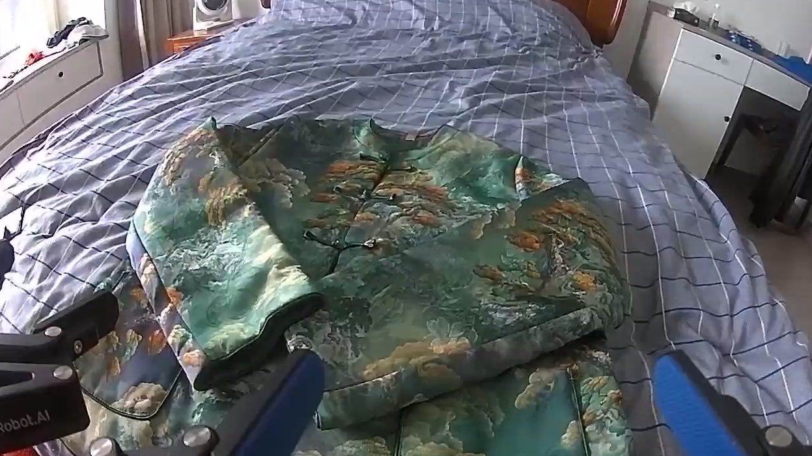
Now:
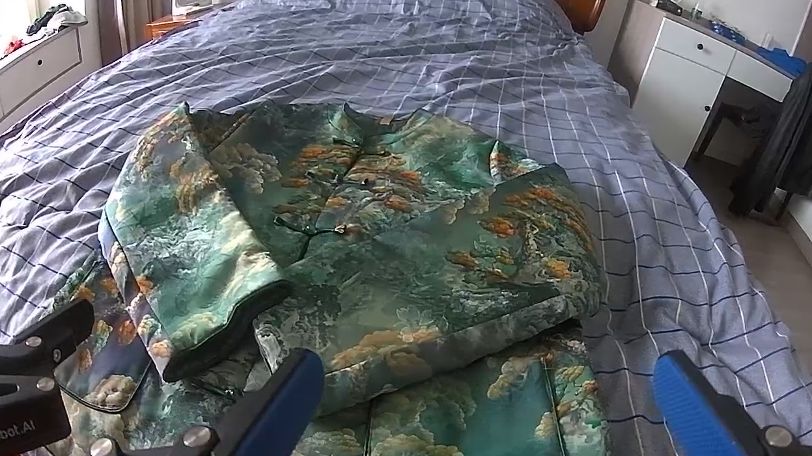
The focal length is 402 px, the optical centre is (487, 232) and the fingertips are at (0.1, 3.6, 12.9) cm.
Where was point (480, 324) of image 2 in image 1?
[508, 336]
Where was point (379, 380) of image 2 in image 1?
[411, 390]
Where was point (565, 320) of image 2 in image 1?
[590, 332]
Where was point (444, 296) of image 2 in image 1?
[473, 309]
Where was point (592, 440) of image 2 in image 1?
[616, 448]
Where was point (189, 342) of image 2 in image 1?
[220, 352]
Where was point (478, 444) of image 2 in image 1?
[506, 452]
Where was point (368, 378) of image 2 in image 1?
[399, 388]
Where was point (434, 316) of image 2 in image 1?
[463, 328]
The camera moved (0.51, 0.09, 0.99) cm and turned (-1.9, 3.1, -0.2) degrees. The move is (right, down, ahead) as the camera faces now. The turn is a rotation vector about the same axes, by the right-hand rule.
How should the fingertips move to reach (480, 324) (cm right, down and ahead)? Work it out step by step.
In image 1: (508, 336)
Lens distortion: small
Corrected for the turn = (508, 336) rotated by (1.9, -3.1, 0.2) degrees = (486, 322)
Shift in x = 486 - 480 = 6 px, too small to triangulate
Estimated depth ≈ 31.1 cm
Right of the camera ≈ -0.5 cm
Down from the camera ≈ 7.3 cm
Offset = (right, down, depth) - fingertips = (-0.5, 7.3, 31.1) - (0.1, 3.6, 12.9) = (-0.6, 3.7, 18.2) cm
Would closing now pinch that exact spot? no
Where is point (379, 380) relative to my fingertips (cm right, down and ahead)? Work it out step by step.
In image 1: (411, 390)
Lens distortion: too large to triangulate
Estimated depth ≈ 25.8 cm
Right of the camera ≈ -7.4 cm
Down from the camera ≈ 10.3 cm
Offset = (right, down, depth) - fingertips = (-7.4, 10.3, 25.8) - (0.1, 3.6, 12.9) = (-7.5, 6.7, 12.9) cm
Would closing now pinch that exact spot? no
